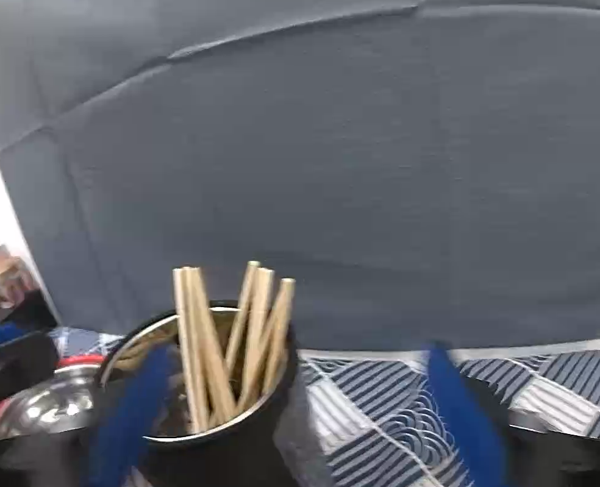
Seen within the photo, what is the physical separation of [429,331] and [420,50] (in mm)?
246

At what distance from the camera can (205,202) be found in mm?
338

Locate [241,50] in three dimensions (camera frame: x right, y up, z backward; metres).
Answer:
(-0.045, 0.152, -0.266)

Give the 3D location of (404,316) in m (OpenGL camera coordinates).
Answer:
(0.097, -0.068, -0.335)

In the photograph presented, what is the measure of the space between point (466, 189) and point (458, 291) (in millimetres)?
93

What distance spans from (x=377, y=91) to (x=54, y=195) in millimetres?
399

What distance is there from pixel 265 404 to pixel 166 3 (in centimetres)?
31.3

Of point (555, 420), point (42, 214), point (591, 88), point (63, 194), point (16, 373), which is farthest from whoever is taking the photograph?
point (42, 214)

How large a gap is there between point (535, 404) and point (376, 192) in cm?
23.4

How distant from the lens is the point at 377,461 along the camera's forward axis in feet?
0.839

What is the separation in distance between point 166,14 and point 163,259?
0.248m

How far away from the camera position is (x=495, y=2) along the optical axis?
0.198 metres

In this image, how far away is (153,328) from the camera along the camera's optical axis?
203 mm

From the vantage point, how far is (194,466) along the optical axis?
0.133 meters

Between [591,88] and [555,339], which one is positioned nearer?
[591,88]

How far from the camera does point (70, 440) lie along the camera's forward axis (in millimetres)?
66

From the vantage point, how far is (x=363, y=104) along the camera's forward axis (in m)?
0.261

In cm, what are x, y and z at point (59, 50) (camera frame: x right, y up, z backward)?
(-26.0, 21.2, -30.7)

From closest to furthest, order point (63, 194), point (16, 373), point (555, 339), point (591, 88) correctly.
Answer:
point (16, 373) < point (591, 88) < point (555, 339) < point (63, 194)

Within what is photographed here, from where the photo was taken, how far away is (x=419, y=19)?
22.1 centimetres

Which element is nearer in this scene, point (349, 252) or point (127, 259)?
point (349, 252)

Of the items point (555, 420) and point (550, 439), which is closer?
point (550, 439)

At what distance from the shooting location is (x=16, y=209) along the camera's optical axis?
0.446 m
